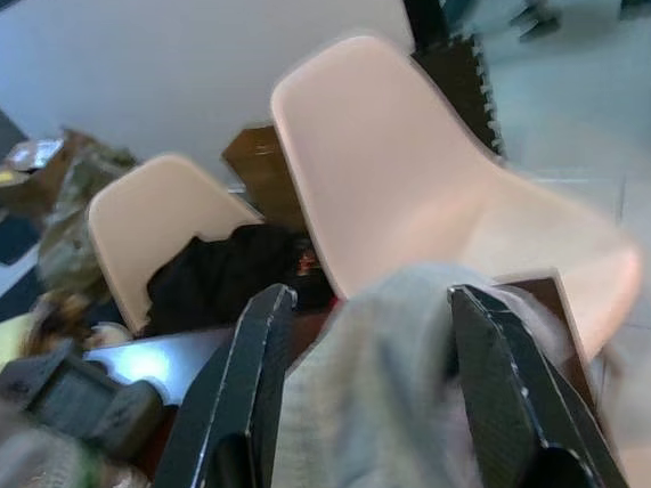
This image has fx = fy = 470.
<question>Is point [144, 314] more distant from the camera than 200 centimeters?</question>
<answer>No.</answer>
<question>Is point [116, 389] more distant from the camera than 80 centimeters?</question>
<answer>No.</answer>
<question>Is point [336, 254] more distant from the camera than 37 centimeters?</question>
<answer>Yes.</answer>
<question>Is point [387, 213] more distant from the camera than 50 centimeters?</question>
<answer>Yes.</answer>
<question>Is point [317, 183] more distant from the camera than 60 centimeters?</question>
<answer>Yes.</answer>
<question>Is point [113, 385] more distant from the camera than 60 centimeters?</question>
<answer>No.</answer>
